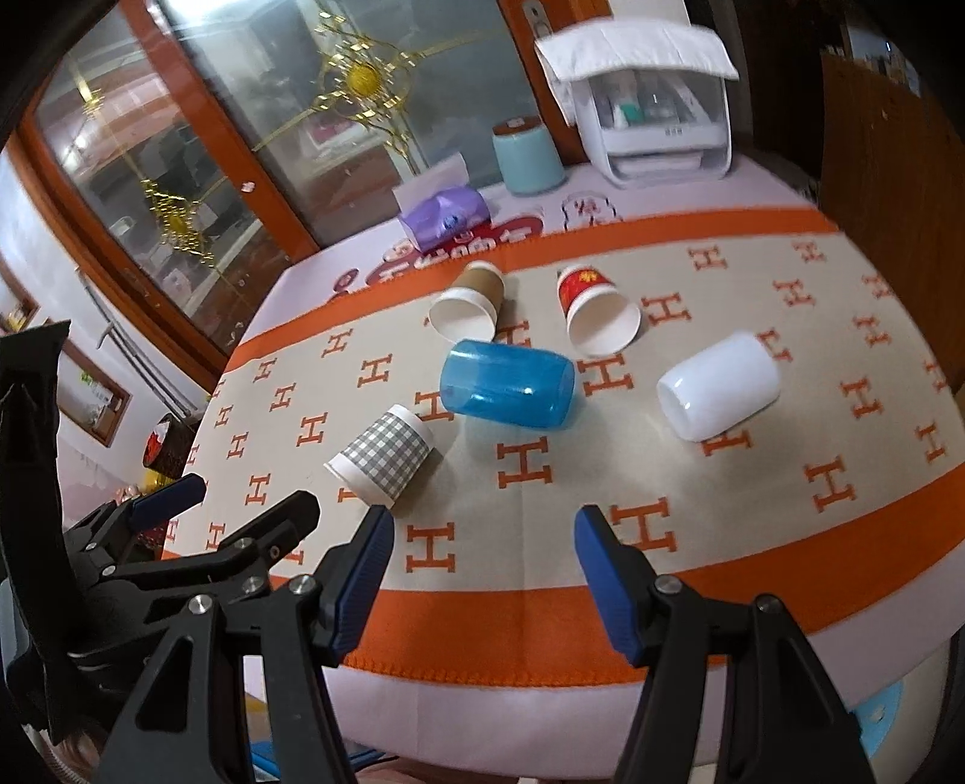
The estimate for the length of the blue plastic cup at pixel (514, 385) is 11.2 cm.
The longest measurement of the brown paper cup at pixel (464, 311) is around 9.5 cm.
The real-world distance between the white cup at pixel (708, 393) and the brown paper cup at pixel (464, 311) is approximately 25.3 cm.
